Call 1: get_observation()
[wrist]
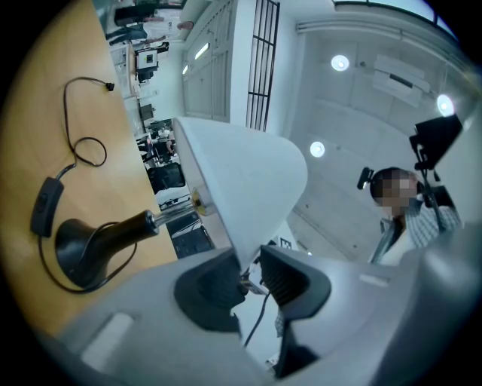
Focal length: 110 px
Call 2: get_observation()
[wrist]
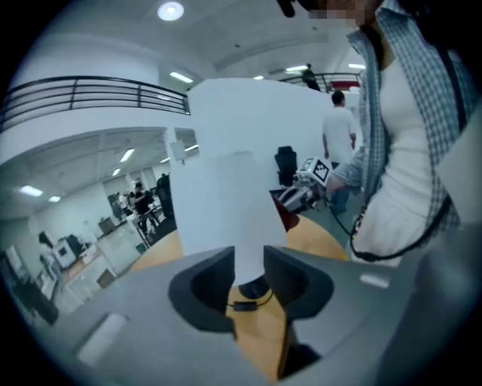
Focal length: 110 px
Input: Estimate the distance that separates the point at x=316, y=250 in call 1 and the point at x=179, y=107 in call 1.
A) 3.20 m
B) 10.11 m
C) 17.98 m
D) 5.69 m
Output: B)
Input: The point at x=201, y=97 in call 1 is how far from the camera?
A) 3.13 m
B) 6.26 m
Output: A)
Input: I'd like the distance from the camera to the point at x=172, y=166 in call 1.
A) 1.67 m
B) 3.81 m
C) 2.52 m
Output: A)
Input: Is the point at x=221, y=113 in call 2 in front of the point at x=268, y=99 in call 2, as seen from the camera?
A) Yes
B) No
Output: B)
